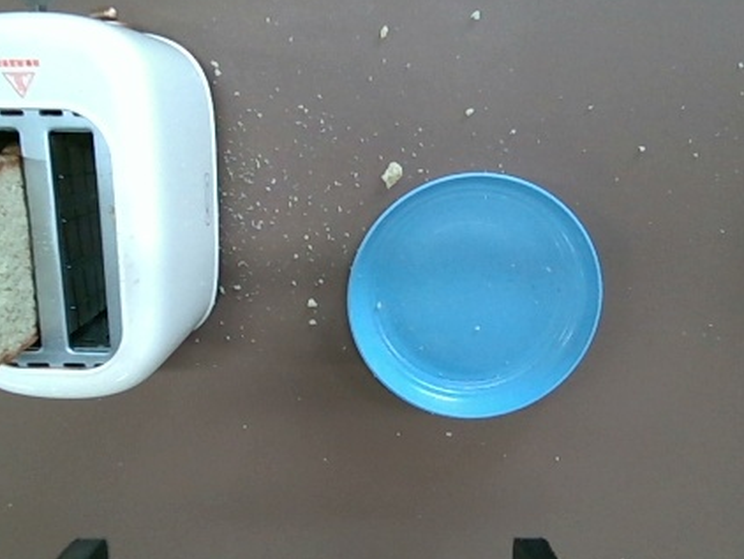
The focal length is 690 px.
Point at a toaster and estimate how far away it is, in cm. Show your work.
Position in the image: (106, 106)
Endpoints: (62, 15), (84, 397)
Apparent span = √((84 − 62)² + (397 − 15)²) = 383 px
Actual span ≈ 21.5 cm
Distance = focal length × actual span / apparent span = 690 × 21.5 / 383 = 38.7 cm
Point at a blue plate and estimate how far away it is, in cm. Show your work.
Position in the image: (475, 295)
Endpoints: (349, 295), (600, 295)
Apparent span = 600 − 349 = 251 px
Actual span ≈ 19.5 cm
Distance = focal length × actual span / apparent span = 690 × 19.5 / 251 = 53.6 cm
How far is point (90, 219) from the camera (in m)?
0.425
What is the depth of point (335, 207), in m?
0.538
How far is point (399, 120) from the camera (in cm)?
52.0
